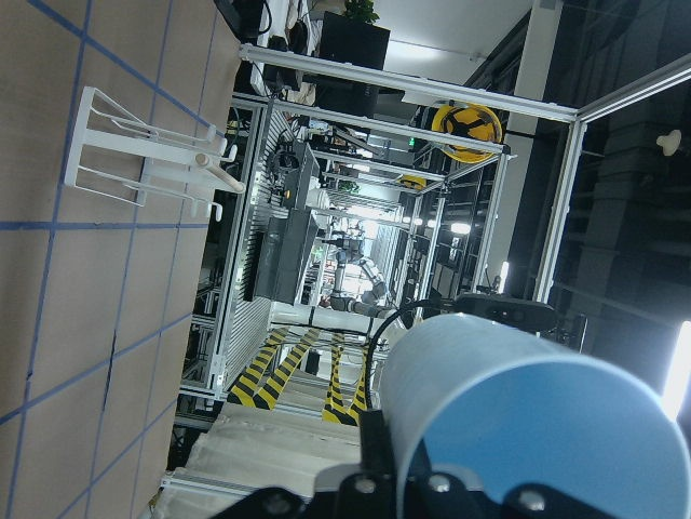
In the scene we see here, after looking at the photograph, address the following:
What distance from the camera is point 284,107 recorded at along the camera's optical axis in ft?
6.230

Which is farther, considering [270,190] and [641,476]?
[270,190]

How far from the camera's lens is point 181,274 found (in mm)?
1195

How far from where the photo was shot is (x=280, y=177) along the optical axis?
224.5cm

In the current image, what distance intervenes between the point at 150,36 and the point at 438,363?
831 millimetres

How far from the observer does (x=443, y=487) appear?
0.111 m

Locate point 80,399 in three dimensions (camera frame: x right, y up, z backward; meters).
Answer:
(-0.427, -0.220, -0.796)

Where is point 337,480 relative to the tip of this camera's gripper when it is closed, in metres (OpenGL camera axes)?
(-0.015, 0.005, 0.040)

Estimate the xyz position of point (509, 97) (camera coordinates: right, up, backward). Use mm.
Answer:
(407, 415, -1271)

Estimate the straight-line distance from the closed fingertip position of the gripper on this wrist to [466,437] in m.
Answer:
0.046

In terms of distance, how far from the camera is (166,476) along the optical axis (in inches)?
55.56

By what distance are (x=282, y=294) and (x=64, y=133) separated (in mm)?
1525

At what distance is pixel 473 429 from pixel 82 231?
26.52 inches

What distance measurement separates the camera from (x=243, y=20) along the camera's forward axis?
1.275 metres

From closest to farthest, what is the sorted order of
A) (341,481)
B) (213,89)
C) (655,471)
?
(341,481)
(655,471)
(213,89)

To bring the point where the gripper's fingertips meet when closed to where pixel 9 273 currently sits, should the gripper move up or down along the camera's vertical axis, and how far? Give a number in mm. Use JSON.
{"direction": "up", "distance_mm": 45}

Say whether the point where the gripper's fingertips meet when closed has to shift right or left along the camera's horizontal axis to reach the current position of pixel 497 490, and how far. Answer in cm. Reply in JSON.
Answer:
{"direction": "right", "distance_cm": 4.1}

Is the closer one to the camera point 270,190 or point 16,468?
point 16,468

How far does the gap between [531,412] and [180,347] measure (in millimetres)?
1247

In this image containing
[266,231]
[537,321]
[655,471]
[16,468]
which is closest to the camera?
[655,471]

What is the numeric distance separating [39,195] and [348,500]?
0.620 meters

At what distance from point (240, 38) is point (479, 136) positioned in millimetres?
1056

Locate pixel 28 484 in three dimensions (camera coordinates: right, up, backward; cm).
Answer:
(-44.3, -30.9, -69.0)

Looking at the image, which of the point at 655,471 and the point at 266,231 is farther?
the point at 266,231

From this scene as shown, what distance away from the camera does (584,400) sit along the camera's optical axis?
15.4 cm

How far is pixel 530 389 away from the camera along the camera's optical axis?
17.4 cm

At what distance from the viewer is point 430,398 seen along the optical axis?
12.7 cm
